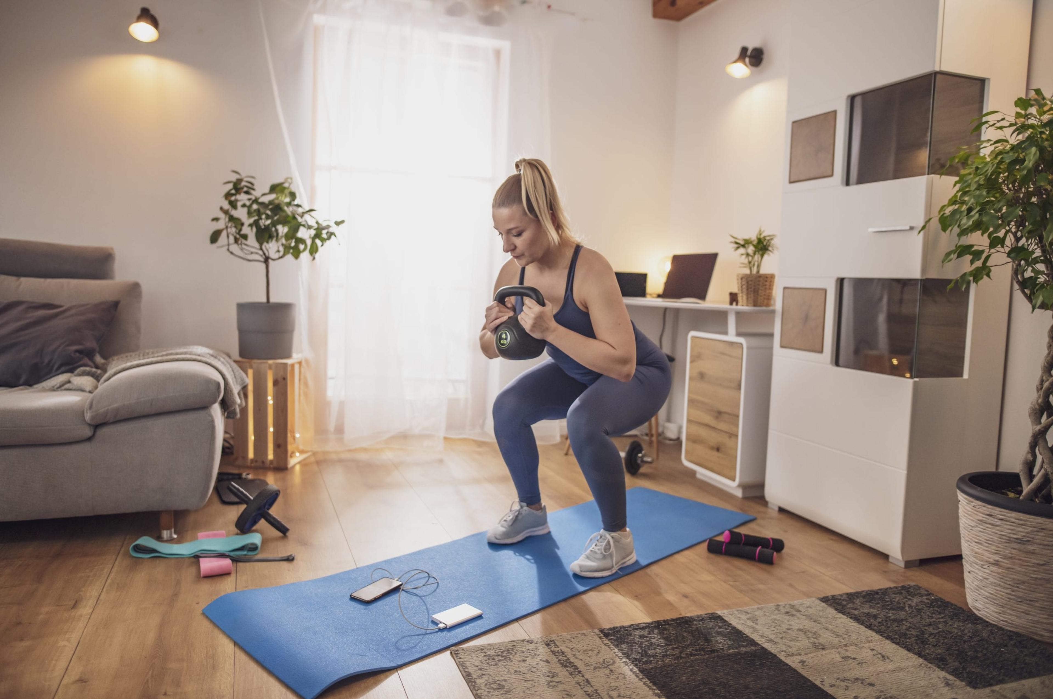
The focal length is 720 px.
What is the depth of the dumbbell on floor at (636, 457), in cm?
322.1
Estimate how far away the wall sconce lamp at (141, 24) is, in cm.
317.0
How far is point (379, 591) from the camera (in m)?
1.896
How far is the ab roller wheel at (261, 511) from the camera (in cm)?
228.9
